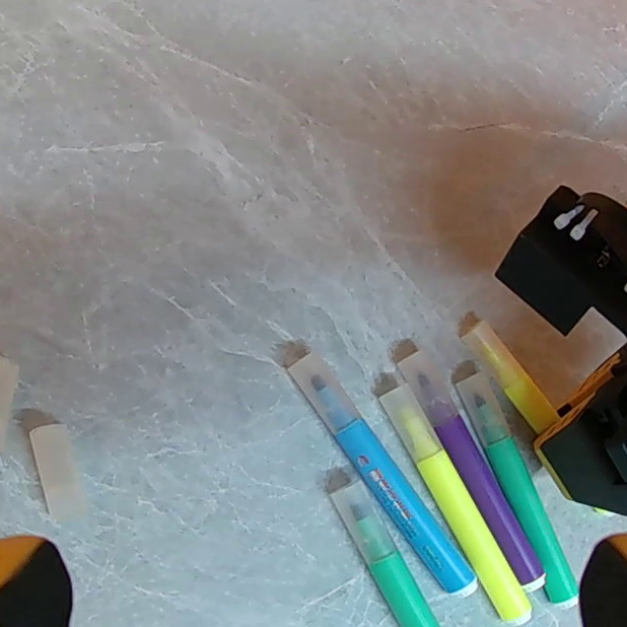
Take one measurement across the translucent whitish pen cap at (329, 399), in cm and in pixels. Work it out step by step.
Actual size ≈ 3.6 cm
Edges: (300, 358), (347, 425)
Size in pixels = √((347 − 300)² + (425 − 358)²) = 82 px
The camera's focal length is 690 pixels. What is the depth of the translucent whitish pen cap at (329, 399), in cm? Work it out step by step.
Depth = focal length × actual size / size in pixels = 690 × 3.6 / 82 = 30.3 cm
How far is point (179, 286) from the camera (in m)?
0.297
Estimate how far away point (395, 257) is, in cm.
34.6
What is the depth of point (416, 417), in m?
0.303
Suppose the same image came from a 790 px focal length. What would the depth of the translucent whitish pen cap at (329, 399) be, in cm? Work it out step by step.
Depth = focal length × actual size / size in pixels = 790 × 3.6 / 82 = 34.7 cm
